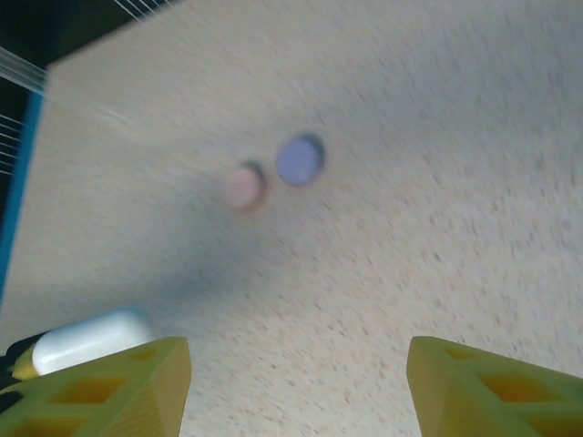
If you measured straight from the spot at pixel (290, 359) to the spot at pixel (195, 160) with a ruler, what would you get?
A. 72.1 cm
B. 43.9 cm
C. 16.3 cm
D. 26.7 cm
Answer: D
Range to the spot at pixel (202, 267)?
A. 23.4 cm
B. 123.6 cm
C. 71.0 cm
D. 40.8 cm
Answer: D
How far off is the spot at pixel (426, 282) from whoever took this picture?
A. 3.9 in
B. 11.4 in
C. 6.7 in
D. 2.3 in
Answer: B
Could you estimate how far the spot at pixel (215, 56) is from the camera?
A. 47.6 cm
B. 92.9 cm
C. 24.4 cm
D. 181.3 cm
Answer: A
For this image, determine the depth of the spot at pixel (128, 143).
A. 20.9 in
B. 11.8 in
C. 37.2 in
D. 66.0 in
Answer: A
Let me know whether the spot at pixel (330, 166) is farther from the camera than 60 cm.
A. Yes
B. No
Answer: B
